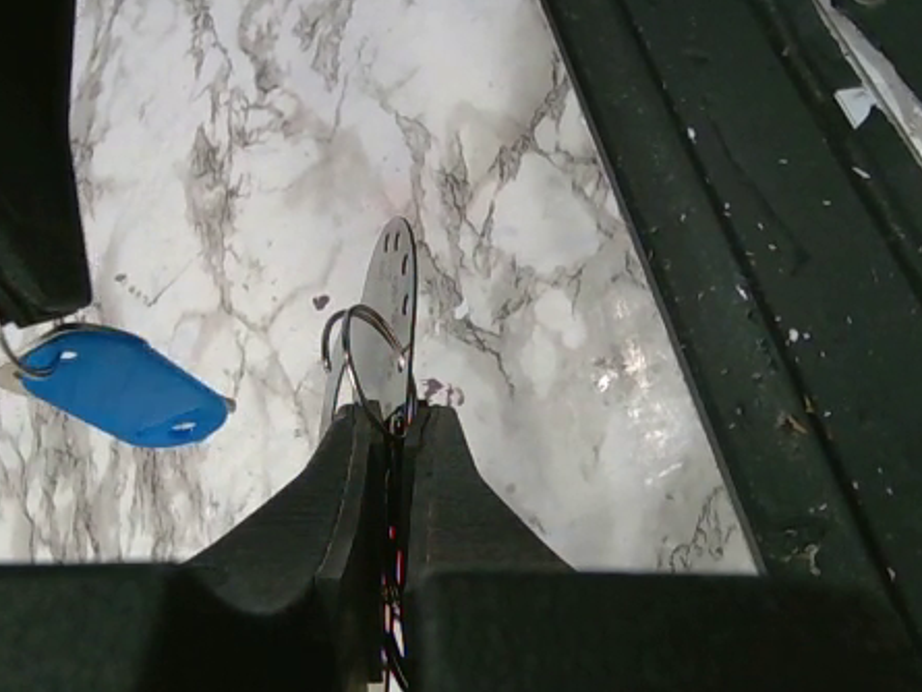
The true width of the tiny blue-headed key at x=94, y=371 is 0.7 inches.
